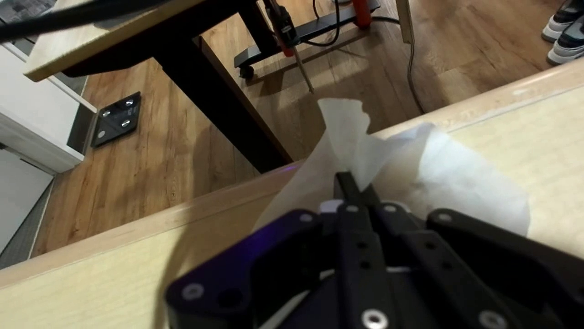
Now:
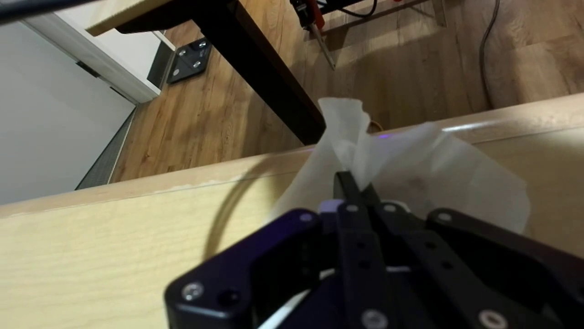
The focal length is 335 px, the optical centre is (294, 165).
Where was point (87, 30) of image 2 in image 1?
[27, 75]
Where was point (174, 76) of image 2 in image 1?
[99, 138]
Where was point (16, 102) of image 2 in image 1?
out of view
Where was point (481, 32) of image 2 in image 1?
[405, 64]
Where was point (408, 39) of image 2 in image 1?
[342, 76]
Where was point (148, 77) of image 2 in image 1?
[67, 143]
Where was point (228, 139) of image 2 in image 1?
[175, 194]
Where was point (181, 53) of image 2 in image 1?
[105, 114]
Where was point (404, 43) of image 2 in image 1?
[339, 80]
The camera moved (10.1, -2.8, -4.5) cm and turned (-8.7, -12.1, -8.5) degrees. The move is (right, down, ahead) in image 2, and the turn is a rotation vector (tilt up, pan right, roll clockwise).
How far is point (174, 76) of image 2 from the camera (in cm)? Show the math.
Same point in image 1: (99, 138)
Lens distortion: small
Corrected for the turn = (99, 138) rotated by (8.7, 12.1, 8.5) degrees = (189, 69)
Disparity in x = 189 − 174 = 15 px
Pixels from centre = 189 − 294 = -105 px
Depth = (focal length × move right − pixels from centre × move ahead) ÷ disparity = (335 × 10.1 − (-105) × (-4.5)) ÷ 15 = (3383.5 − 472.5) ÷ 15 = 2911 ÷ 15 = 194.1 cm
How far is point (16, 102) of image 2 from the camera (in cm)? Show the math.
Same point in image 1: out of view, so can't triangulate
Estimated depth ≈ 150.4 cm
